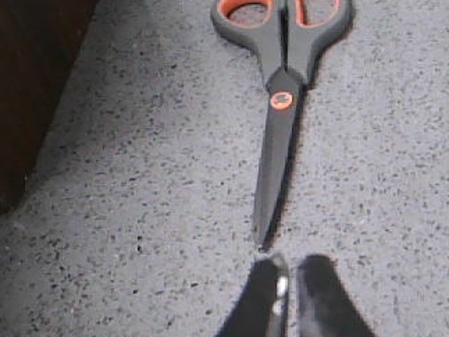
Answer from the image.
* **the scissors near 285,67 forward distance from tips along the gripper's pointing direction (inches):** 9.2
